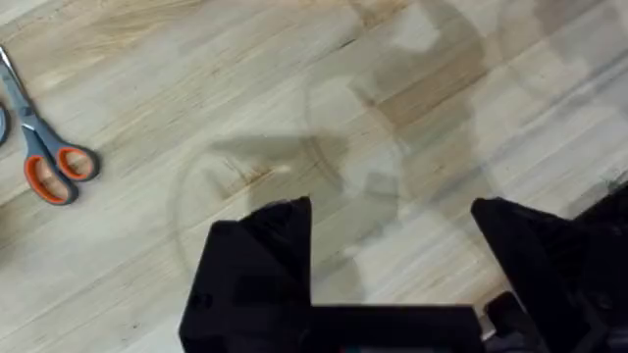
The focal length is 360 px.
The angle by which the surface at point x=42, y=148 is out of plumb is 88°.
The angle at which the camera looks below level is 83°.
